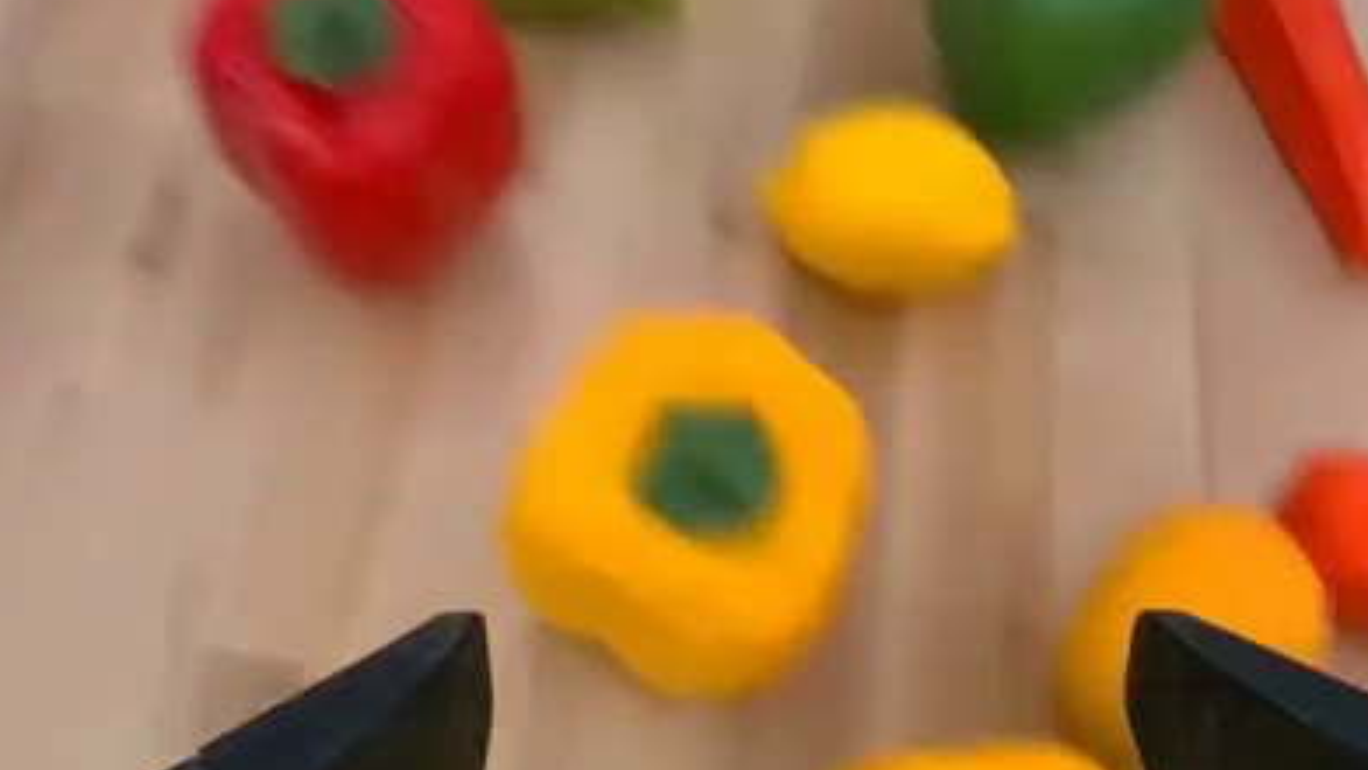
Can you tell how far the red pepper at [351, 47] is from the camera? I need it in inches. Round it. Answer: 10 inches
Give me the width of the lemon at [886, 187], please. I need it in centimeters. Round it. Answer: 7 centimeters
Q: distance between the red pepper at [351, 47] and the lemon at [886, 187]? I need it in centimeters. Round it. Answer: 14 centimeters
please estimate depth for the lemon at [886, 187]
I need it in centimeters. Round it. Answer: 30 centimeters
